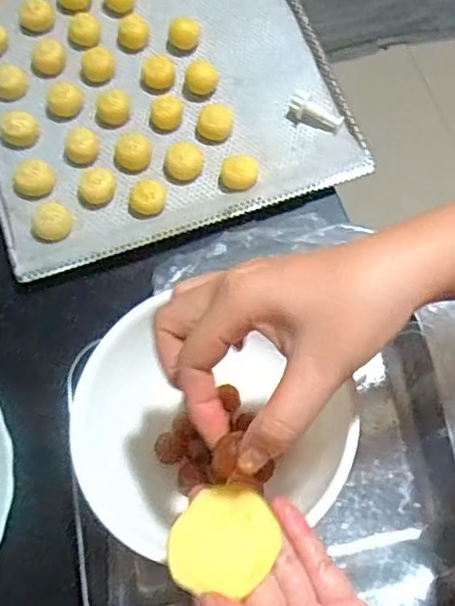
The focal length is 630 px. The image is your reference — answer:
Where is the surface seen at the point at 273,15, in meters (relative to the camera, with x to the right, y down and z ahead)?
(0.044, -0.278, 0.592)

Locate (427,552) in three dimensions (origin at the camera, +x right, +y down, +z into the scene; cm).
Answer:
(13.4, 16.6, 41.2)

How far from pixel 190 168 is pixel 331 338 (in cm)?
29.8

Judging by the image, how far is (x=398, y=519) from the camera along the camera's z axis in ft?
1.476

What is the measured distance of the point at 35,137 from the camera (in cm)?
55.0

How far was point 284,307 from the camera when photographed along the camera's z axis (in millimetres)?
273

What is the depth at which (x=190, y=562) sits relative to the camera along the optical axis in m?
0.289

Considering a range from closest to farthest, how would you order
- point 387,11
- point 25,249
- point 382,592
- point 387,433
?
point 382,592 → point 387,433 → point 25,249 → point 387,11

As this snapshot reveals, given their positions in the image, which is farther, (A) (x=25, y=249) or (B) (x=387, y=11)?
(B) (x=387, y=11)

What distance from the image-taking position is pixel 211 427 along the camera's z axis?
0.301 m

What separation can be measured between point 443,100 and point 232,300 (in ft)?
4.845

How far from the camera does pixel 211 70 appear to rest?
55.7cm

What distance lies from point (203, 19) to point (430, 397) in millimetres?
406

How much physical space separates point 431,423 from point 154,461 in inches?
7.74

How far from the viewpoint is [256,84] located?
0.567 metres

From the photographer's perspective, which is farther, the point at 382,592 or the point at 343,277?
the point at 382,592

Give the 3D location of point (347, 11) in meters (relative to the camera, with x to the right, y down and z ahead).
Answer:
(0.318, -0.777, 1.608)

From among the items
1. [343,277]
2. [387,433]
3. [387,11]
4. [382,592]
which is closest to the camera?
[343,277]

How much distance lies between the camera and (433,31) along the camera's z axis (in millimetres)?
1591

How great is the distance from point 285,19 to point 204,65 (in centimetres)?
10.1

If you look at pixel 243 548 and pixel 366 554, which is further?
pixel 366 554

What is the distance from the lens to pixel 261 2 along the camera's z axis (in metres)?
0.599

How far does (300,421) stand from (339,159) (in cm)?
32.1
